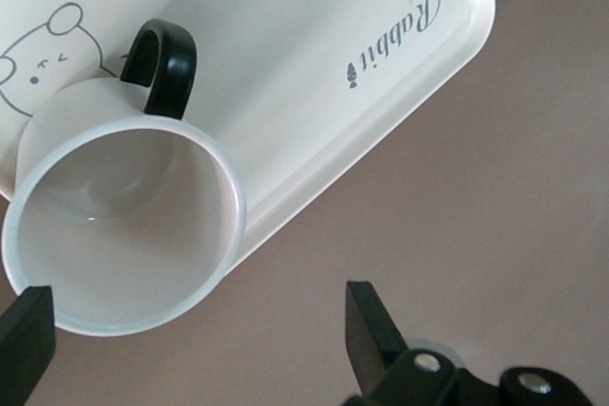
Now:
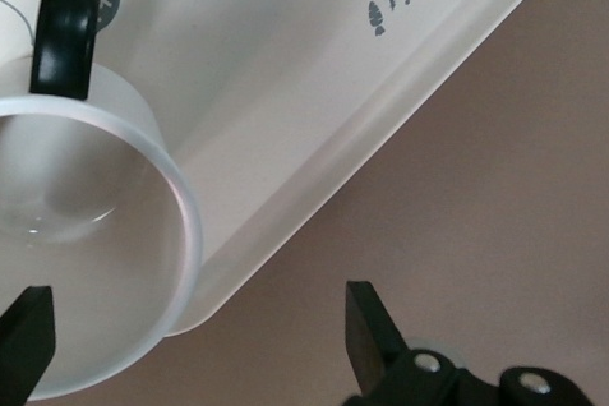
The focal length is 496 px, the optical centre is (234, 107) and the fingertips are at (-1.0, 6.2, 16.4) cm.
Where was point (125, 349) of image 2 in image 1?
[174, 304]
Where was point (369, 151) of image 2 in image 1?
[337, 174]
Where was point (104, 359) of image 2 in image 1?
[159, 310]
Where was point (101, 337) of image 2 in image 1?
[153, 294]
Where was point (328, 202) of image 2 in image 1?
[299, 211]
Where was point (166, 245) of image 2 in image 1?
[204, 228]
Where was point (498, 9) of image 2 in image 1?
[437, 78]
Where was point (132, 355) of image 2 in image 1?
[180, 307]
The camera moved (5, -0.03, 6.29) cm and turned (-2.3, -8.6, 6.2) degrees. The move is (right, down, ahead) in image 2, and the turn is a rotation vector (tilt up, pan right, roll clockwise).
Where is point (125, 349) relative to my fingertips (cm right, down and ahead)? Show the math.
Same point in image 1: (174, 304)
Lens distortion: small
With the camera's turn undone = (174, 304) rotated by (2.3, 8.6, -6.2) degrees = (269, 282)
Disparity in x = 269 − 125 = 144 px
Pixels from centre = 269 − 234 = 35 px
Depth = (focal length × move right − pixels from centre × move ahead) / disparity = (496 × 5 − 35 × 6.29) / 144 = (2480 − 220.15) / 144 = 2259.85 / 144 = 15.7 cm
Right of the camera = (x − centre x) × depth / focal length = (125 − 234) × 15.7 / 496 = -3.5 cm
Down from the camera = (y − centre y) × depth / focal length = (349 − 107) × 15.7 / 496 = 7.7 cm
From the fingertips = (right, down, depth) − fingertips = (-3.5, 7.7, 15.7) − (-1.0, 6.2, 16.4) = (-2.5, 1.5, -0.7) cm
Between the fingers? maybe
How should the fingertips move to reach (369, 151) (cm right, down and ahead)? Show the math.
Same point in image 1: (337, 174)
Lens distortion: small
With the camera's turn undone = (337, 174) rotated by (2.3, 8.6, -6.2) degrees = (423, 140)
Disparity in x = 423 − 369 = 54 px
Pixels from centre = 423 − 234 = 189 px
Depth = (focal length × move right − pixels from centre × move ahead) / disparity = (496 × 5 − 189 × 6.29) / 54 = (2480 − 1188.81) / 54 = 1291.19 / 54 = 23.9 cm
Right of the camera = (x − centre x) × depth / focal length = (369 − 234) × 23.9 / 496 = 6.5 cm
Down from the camera = (y − centre y) × depth / focal length = (151 − 107) × 23.9 / 496 = 2.1 cm
From the fingertips = (right, down, depth) − fingertips = (6.5, 2.1, 23.9) − (-1.0, 6.2, 16.4) = (7.5, -4.1, 7.5) cm
Between the fingers? no
